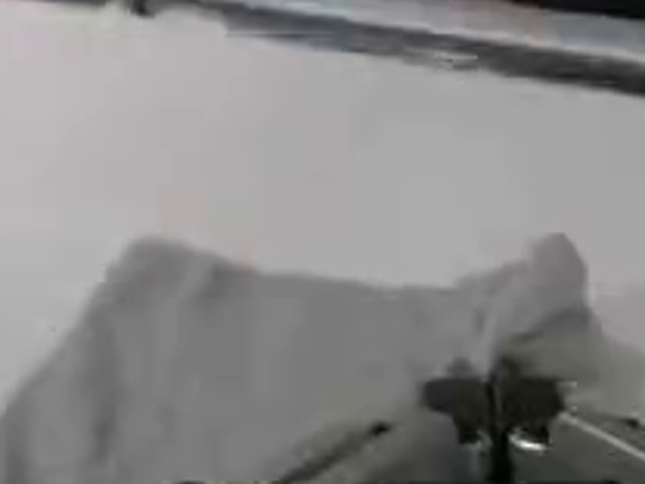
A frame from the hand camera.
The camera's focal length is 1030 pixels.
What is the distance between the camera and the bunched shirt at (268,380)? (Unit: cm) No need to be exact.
About 25 centimeters.
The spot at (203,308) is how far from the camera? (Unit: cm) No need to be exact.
Its depth is about 27 centimeters.
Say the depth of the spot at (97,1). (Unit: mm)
The spot at (97,1) sits about 2007 millimeters away.
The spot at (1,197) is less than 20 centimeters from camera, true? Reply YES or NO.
NO.
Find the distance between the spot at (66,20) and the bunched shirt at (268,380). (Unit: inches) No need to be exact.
Around 8 inches, point to point.
